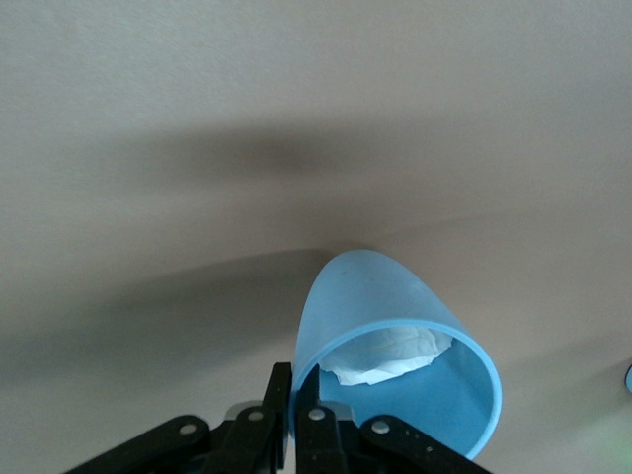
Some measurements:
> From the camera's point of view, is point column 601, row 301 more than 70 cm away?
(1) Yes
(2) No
(2)
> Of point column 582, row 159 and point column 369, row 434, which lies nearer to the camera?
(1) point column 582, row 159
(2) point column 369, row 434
(2)
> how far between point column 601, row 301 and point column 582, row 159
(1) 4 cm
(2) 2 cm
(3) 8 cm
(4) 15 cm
(4)
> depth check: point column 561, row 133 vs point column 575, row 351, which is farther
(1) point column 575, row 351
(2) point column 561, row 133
(1)
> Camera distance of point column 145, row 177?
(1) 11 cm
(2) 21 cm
(2)
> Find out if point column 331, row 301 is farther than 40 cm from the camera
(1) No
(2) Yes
(1)
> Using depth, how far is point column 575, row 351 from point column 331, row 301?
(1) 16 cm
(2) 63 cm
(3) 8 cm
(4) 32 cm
(4)
